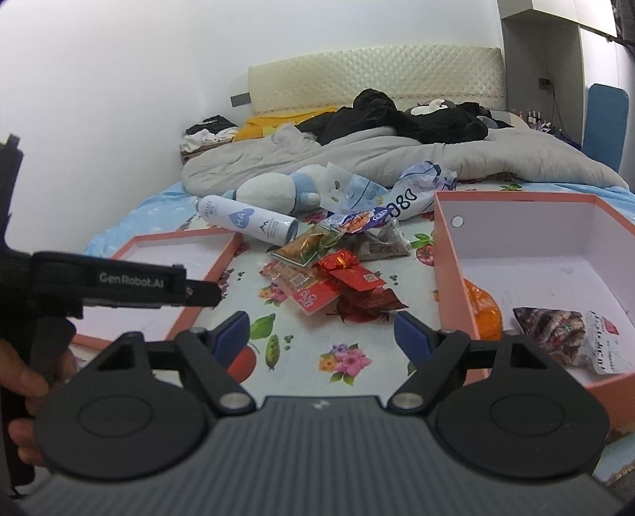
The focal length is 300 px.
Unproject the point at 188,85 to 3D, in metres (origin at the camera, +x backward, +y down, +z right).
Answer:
(-1.835, -1.212, -1.018)

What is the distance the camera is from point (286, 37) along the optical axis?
1710mm

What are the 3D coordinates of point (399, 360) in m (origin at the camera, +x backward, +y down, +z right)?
(-0.295, 0.125, 0.084)

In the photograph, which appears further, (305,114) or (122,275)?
(305,114)

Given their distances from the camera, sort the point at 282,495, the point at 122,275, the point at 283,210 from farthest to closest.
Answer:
1. the point at 283,210
2. the point at 122,275
3. the point at 282,495

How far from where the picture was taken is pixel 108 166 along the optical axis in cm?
123.1

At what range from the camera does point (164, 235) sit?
62.3cm

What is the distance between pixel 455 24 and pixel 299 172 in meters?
1.81

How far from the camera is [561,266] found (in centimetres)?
36.1

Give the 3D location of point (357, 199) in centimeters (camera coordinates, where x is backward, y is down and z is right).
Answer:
(-63.2, -9.9, 7.6)

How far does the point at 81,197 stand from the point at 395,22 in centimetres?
213.6

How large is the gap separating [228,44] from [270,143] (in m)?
1.40

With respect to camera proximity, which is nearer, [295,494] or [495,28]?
[295,494]

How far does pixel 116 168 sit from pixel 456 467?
5.792 feet

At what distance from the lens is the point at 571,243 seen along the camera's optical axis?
365mm

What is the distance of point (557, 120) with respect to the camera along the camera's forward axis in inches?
55.44

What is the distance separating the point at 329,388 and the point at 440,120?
90.9 cm

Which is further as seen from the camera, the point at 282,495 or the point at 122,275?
the point at 122,275

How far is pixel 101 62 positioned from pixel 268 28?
1201mm

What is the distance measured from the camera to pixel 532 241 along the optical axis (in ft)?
1.27

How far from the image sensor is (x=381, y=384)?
10.65 inches

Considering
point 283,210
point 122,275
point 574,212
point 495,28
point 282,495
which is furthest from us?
point 495,28

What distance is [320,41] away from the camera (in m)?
1.69
